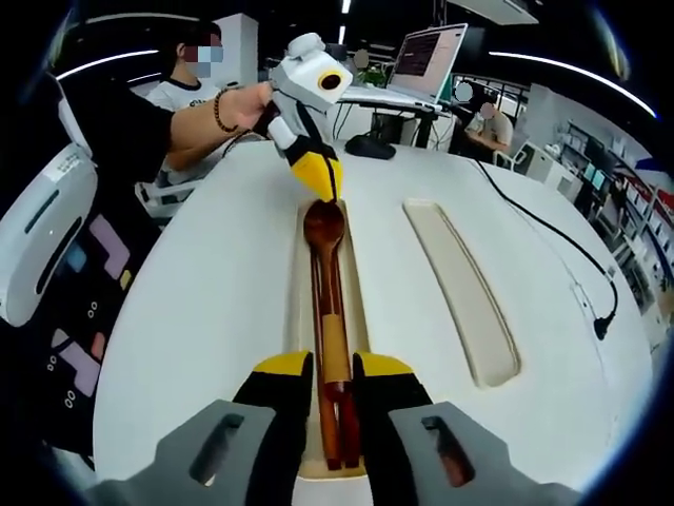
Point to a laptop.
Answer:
(427, 58)

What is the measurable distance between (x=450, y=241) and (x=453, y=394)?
0.554 ft

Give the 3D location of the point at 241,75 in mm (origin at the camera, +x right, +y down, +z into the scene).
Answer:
(-1618, -3080, 2696)

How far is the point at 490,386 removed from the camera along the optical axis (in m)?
0.12

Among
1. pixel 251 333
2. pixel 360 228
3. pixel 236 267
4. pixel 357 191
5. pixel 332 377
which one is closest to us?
pixel 332 377

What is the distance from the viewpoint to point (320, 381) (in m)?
0.12

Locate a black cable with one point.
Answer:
(573, 244)

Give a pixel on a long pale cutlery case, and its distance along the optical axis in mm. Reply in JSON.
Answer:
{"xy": [352, 275], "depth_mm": 190}

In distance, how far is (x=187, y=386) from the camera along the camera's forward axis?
10.8 cm

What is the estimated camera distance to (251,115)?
0.25m

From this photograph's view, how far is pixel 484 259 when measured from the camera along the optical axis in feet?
0.71

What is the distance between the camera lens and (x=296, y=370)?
0.09 m

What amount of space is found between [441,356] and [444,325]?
29mm

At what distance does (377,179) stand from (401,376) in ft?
0.99

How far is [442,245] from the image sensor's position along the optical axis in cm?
22.8

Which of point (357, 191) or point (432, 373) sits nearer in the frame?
point (432, 373)

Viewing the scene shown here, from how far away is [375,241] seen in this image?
0.734ft

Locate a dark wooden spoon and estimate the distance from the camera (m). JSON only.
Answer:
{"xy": [323, 225], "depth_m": 0.204}

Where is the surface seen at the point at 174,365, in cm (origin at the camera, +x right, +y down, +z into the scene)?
(-11.9, 8.4, 11.7)

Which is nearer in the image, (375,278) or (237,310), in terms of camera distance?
(237,310)

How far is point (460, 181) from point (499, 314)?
0.30 meters
